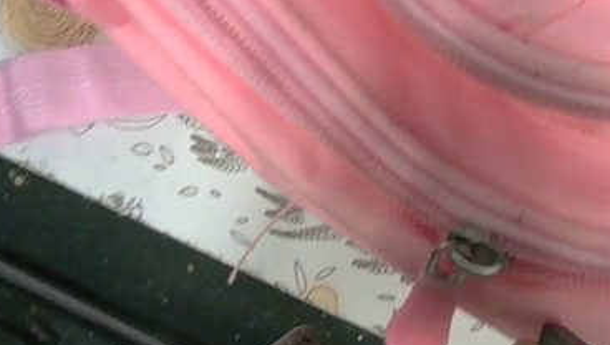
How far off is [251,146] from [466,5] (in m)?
0.06

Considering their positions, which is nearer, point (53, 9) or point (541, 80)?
point (541, 80)

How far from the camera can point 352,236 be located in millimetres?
152

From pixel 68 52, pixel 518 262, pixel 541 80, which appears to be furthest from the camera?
pixel 68 52

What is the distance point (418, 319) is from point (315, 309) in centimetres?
10.6

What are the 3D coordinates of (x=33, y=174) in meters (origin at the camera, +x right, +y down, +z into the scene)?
(-0.094, 0.002, 0.276)

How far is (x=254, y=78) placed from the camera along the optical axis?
0.15 m

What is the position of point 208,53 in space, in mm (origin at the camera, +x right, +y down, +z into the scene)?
(-18, -23, 152)

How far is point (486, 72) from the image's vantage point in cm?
11.8

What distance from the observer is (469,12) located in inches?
4.57

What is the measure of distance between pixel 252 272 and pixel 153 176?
4.6 cm

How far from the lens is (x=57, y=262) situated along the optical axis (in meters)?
0.27

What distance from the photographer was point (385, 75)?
13.6 cm

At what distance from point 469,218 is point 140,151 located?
0.15m

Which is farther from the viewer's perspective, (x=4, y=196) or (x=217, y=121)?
(x=4, y=196)

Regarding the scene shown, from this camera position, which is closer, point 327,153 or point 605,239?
point 605,239

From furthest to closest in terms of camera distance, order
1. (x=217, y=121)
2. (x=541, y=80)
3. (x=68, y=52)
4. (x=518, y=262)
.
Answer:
(x=68, y=52) > (x=217, y=121) > (x=518, y=262) > (x=541, y=80)

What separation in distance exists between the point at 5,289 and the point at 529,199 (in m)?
0.20

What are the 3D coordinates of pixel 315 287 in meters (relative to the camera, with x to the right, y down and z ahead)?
(0.004, 0.037, 0.231)

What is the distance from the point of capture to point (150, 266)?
0.26 meters

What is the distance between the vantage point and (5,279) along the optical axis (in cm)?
26.5

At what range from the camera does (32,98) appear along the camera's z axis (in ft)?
0.84

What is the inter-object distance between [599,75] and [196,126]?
0.16 meters
